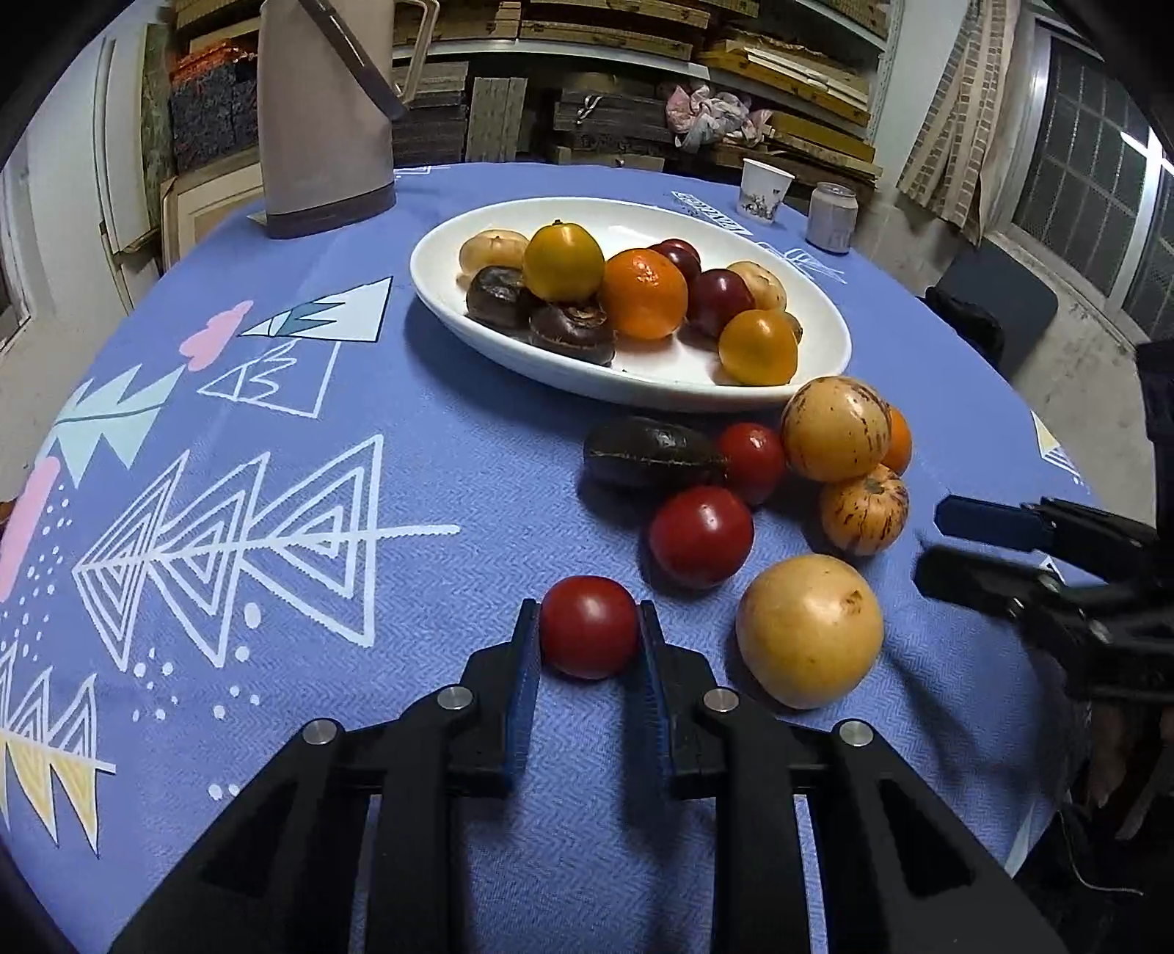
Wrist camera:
**Question:** Which way does the small red tomato located at (589, 637) need to move relative to the camera to reach the jar, farther or closer? Return JSON.
**Answer:** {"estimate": "farther"}

**Question:** The small red tomato located at (589, 637) is the destination. Which way should the jar be pushed: left or right? Return JSON.
**Answer:** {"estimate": "left"}

**Question:** I need the larger striped fruit located at (837, 430) at the small red tomato located at (589, 637). Do I move it left or right in the picture? Return JSON.
**Answer:** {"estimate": "left"}

**Question:** Compared to the small red tomato located at (589, 637), does the pale yellow round fruit located at (809, 632) lie to the left or the right in this wrist-camera image? Return JSON.
**Answer:** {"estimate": "right"}

**Question:** In comparison with the larger striped fruit located at (837, 430), is the dark oblong fruit located at (650, 453) positioned left or right in the photo? Return JSON.
**Answer:** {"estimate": "left"}

**Question:** Which direction on screen, down or up, brings the small red tomato located at (589, 637) to the jar? Return JSON.
**Answer:** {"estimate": "up"}

